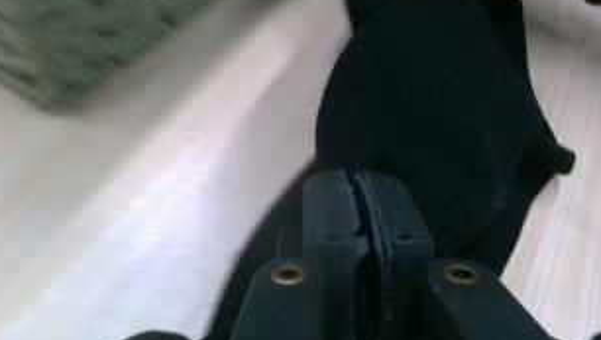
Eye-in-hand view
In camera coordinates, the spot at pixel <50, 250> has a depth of 0.12 metres.
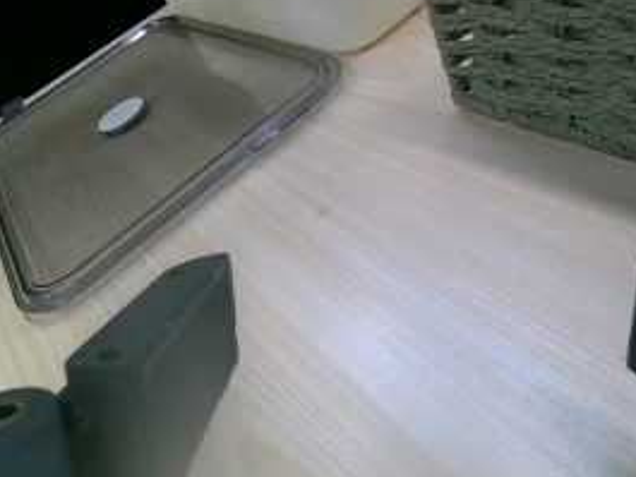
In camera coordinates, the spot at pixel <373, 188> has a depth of 0.22 metres.
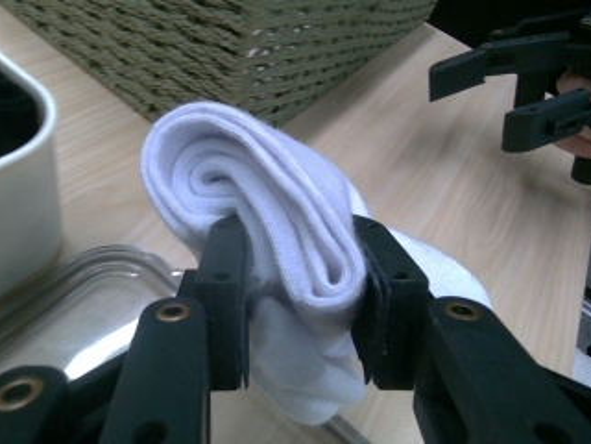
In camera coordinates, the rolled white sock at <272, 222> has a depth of 0.09 metres.
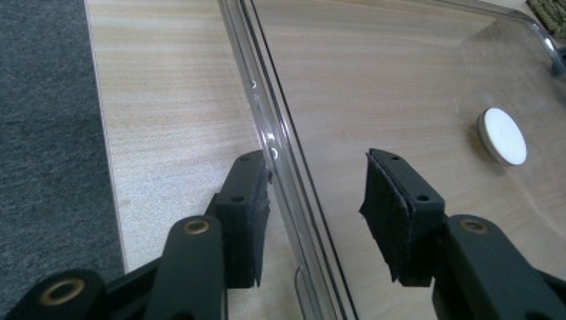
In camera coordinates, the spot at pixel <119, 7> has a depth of 0.12 metres.
